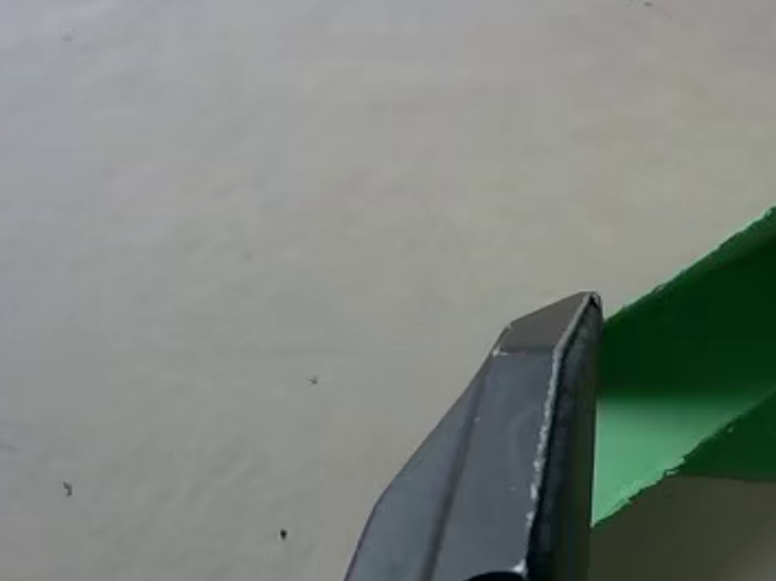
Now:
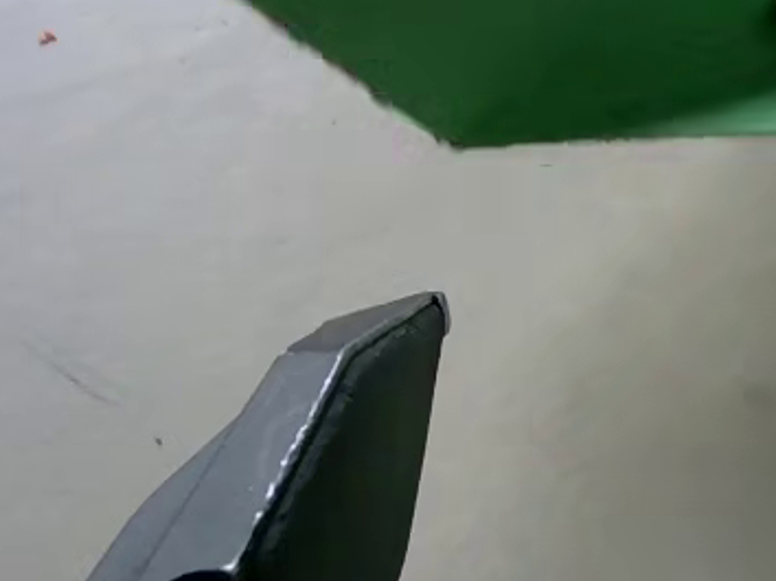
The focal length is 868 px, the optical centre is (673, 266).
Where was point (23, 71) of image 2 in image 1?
out of view
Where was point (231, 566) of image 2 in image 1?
on the gripper
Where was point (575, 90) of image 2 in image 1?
moved
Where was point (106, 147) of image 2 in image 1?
out of view
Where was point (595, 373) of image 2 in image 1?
hidden
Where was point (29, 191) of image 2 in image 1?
out of view
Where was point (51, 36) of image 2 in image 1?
out of view
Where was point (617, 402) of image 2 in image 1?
hidden
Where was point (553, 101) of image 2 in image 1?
moved
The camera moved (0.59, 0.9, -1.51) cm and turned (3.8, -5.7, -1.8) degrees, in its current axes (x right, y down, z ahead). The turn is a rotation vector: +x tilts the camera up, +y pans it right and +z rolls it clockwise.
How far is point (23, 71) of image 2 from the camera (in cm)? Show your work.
In image 1: out of view, so can't triangulate
Depth ≈ 17.8 cm
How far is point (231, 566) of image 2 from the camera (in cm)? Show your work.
In image 1: it moves with the camera, so can't triangulate
Depth ≈ 5.7 cm
